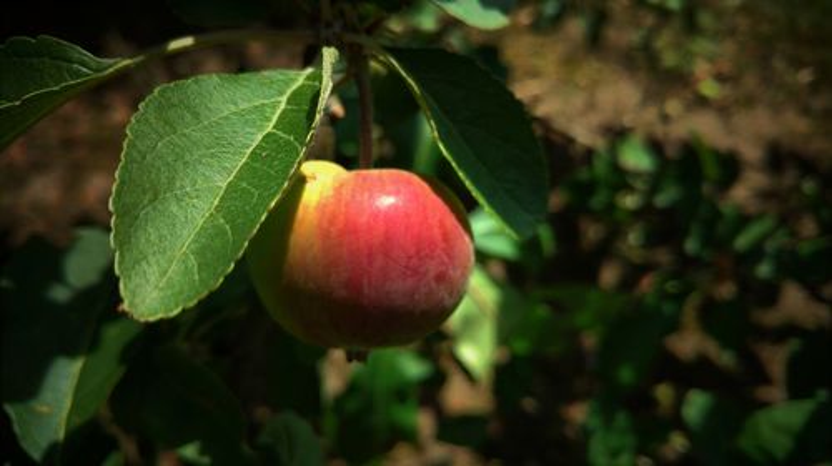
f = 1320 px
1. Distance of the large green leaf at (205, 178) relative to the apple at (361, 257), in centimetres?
4.1 centimetres
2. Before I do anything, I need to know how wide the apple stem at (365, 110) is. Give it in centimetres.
0.3 centimetres
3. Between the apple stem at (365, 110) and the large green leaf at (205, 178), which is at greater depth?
The apple stem
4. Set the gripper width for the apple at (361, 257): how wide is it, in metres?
0.050 metres
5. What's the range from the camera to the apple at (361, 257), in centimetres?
29.5 centimetres
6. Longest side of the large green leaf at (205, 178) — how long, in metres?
0.068 metres
